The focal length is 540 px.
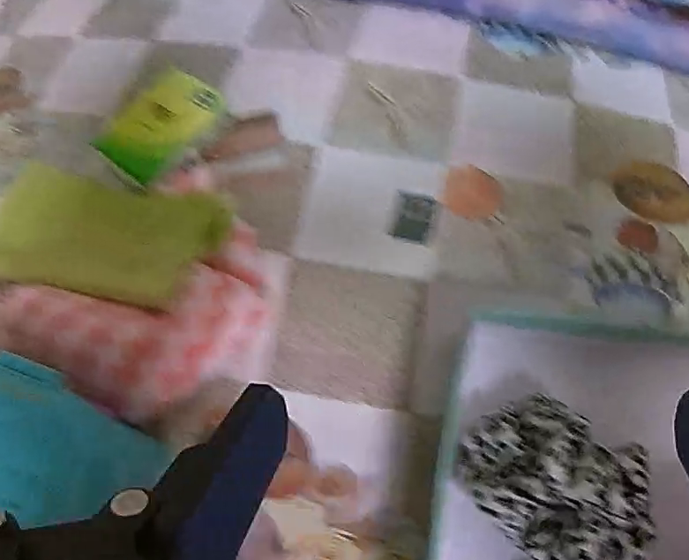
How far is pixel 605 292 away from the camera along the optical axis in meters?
0.239

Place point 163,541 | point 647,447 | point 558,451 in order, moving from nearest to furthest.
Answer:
point 163,541 < point 558,451 < point 647,447

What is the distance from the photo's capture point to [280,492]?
8.57 inches

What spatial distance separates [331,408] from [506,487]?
0.081 meters

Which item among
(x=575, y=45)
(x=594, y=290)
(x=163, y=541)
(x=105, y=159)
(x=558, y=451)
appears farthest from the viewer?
(x=575, y=45)

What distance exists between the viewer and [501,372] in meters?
0.226

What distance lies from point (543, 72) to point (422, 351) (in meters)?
0.182

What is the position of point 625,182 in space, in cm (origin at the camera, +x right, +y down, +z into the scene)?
(15.0, -5.2, 25.9)

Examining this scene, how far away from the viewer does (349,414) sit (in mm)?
228

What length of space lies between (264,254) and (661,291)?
0.197m

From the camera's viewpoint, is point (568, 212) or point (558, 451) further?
point (568, 212)

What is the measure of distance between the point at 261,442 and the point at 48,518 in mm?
91

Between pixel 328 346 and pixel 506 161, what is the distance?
13.2 cm

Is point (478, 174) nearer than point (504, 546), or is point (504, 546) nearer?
point (504, 546)

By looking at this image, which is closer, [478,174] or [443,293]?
[443,293]

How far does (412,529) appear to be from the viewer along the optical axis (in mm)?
209

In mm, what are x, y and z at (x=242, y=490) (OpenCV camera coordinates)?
(-20, 38, 93)

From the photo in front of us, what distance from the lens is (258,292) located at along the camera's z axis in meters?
0.221

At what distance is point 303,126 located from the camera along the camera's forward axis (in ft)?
0.919

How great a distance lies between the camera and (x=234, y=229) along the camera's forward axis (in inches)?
9.50

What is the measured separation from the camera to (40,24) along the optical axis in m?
0.329

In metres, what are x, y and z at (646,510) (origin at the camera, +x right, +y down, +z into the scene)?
(0.109, 0.091, 0.169)

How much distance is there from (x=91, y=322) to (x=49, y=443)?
0.059 metres
